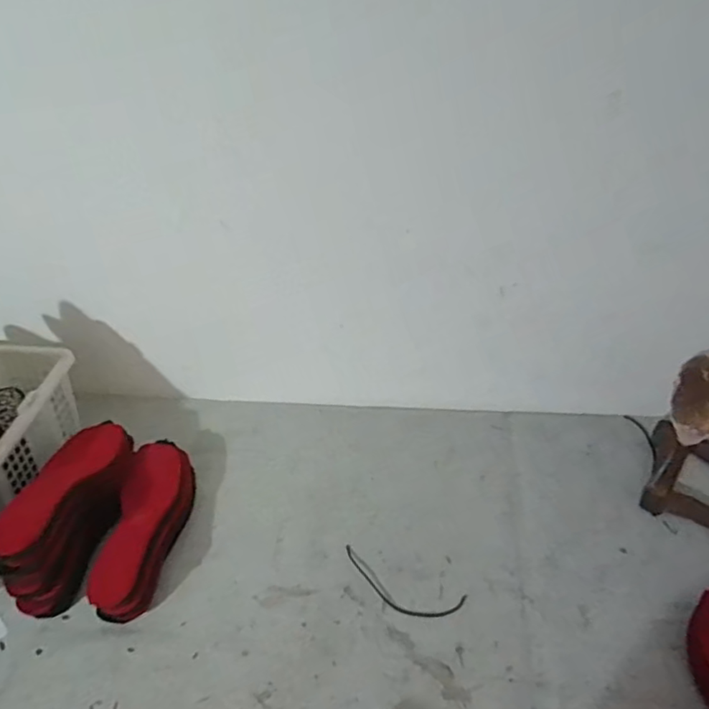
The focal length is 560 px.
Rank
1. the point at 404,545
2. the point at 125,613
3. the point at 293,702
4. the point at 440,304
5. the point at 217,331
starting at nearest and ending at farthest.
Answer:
the point at 293,702 → the point at 125,613 → the point at 404,545 → the point at 440,304 → the point at 217,331

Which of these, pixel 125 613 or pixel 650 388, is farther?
pixel 650 388

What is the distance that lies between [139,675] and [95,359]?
50.0 centimetres

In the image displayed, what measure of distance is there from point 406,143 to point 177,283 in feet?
1.381

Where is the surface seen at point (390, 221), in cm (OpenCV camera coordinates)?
(5.2, -19.5, 82.7)

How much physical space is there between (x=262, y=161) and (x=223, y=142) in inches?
2.44

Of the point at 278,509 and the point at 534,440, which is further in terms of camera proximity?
the point at 534,440

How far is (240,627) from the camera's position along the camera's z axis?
0.677m

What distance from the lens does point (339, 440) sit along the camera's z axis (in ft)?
2.923

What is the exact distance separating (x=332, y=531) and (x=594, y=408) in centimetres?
49.7

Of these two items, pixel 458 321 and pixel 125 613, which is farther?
pixel 458 321

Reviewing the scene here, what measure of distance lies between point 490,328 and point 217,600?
530 millimetres

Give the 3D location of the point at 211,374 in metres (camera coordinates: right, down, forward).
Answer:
(-0.242, 0.033, 0.956)

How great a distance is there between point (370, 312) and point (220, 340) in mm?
259

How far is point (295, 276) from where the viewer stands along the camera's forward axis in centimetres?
89.6

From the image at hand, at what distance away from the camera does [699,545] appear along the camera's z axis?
726 millimetres

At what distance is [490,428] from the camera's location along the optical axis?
93.0 centimetres

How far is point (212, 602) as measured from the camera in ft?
2.306

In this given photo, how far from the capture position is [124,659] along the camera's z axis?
651 mm

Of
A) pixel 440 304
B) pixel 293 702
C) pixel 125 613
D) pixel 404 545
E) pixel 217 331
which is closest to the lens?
pixel 293 702

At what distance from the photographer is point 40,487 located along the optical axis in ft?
2.238

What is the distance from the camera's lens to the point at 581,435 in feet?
2.951

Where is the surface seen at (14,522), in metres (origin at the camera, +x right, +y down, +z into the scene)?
(-0.383, 0.189, 0.637)
